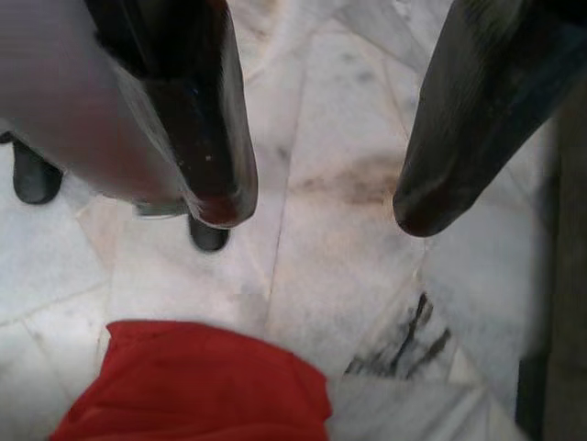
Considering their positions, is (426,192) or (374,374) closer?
(426,192)

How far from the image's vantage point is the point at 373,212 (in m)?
0.665

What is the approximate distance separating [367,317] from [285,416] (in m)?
0.225

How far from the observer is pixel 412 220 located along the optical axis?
96 millimetres

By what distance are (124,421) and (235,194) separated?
438 millimetres

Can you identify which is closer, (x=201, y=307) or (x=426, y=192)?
(x=426, y=192)

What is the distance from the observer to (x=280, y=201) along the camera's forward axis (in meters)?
0.644

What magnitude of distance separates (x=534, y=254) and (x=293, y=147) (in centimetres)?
54.3

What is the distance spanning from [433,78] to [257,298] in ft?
1.874

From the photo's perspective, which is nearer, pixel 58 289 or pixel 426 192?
pixel 426 192

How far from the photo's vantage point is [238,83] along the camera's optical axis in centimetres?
8.0

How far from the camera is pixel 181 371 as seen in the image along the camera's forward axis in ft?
1.667

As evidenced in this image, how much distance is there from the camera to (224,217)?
91 mm

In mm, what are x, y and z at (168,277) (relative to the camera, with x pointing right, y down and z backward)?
(-212, 90, -602)

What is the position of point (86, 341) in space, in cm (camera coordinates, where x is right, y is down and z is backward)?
(-33.8, 19.1, -57.9)

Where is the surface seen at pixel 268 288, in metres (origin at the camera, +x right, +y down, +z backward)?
(-0.047, 0.112, -0.625)

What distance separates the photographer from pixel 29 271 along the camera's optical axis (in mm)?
577

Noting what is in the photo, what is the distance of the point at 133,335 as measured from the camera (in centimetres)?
57.0

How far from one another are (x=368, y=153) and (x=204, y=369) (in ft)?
1.514

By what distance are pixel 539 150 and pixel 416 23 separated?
374 millimetres

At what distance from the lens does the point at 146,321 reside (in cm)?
59.0
